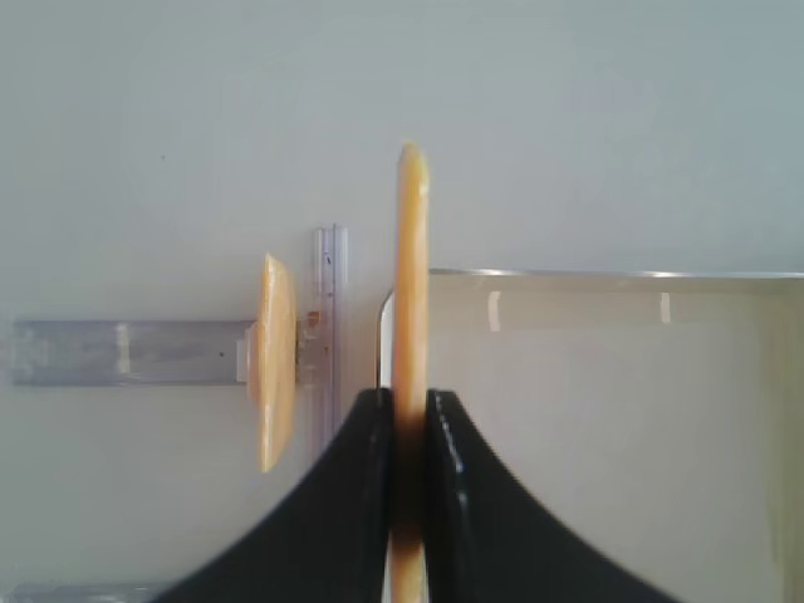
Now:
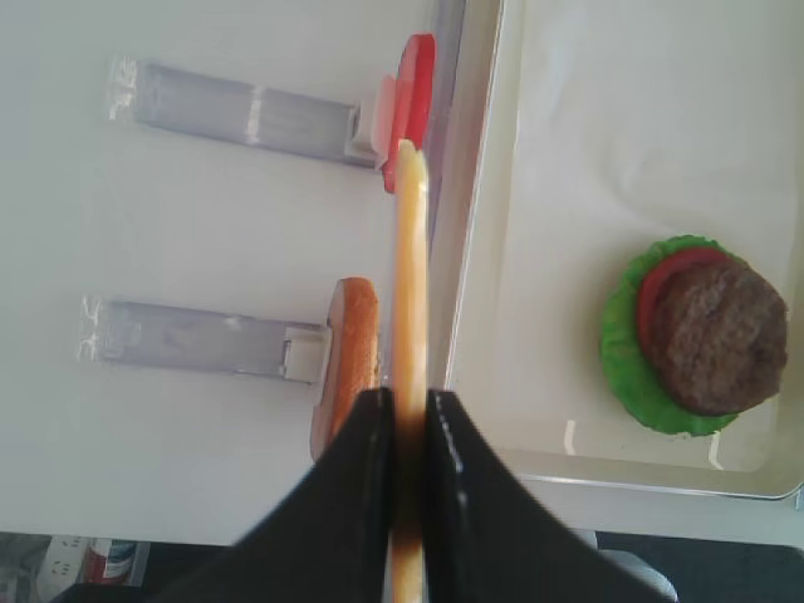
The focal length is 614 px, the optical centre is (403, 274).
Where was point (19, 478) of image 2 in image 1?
out of view
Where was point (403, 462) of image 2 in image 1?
on the gripper
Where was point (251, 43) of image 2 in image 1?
[123, 536]
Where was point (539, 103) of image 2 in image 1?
hidden
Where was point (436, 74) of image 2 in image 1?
hidden
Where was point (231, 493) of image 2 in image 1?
out of view
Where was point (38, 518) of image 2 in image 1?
out of view
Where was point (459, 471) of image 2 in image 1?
on the gripper
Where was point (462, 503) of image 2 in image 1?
on the gripper
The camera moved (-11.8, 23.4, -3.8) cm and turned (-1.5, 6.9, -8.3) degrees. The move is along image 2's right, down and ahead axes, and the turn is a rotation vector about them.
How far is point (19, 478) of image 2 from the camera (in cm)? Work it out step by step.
Match in image 1: out of view, so can't triangulate
Depth ≈ 32.5 cm
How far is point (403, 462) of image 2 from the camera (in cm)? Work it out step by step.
Match in image 1: it moves with the camera, so can't triangulate
Depth ≈ 10.5 cm
